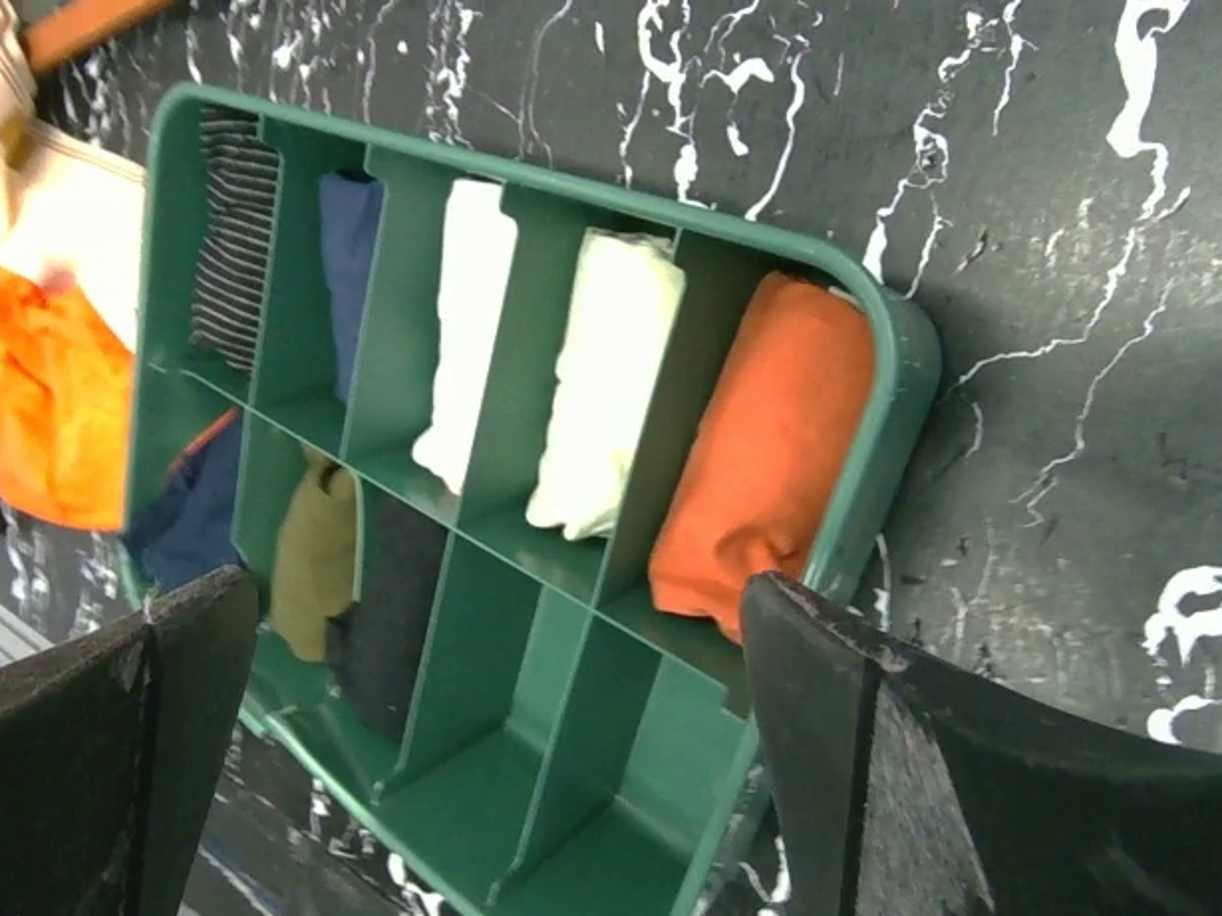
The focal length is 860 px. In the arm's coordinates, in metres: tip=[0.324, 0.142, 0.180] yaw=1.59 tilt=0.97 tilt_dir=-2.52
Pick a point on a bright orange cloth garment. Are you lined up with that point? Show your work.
Bright orange cloth garment: at (793, 388)
Spot straight below the gripper: (763, 509)
Offset right in the image ≈ 0.008 m
Offset up in the image ≈ 0.033 m
Image right, in the arm's axes = (cos(yaw), sin(yaw)) = (cos(1.59), sin(1.59)) = (-0.019, 1.000)
Image up, in the arm's axes = (-sin(yaw), cos(yaw)) = (-1.000, -0.019)
Move = offset right * image right + offset up * image up = 0.008 * (-0.019, 1.000) + 0.033 * (-1.000, -0.019) = (-0.033, 0.007) m
Target = tip + move = (0.324, 0.142) + (-0.033, 0.007) = (0.291, 0.149) m
Length of the move = sqrt((-0.033)^2 + 0.007^2) = 0.034 m
Lined up (within 0.02 m)? 0.034 >= 0.02, so no
